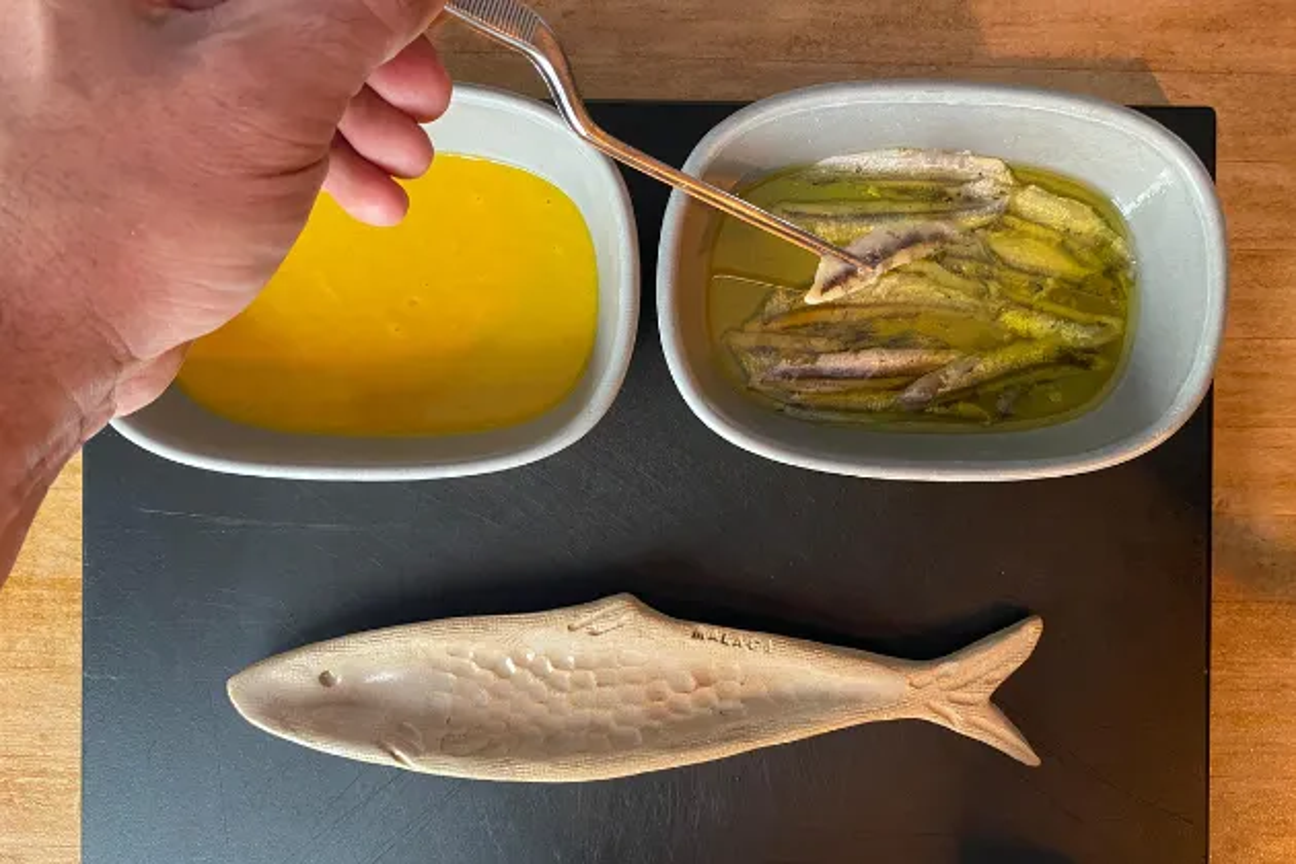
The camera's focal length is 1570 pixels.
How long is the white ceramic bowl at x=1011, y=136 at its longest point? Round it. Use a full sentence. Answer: From one end to the other, the white ceramic bowl at x=1011, y=136 is roughly 16 cm.
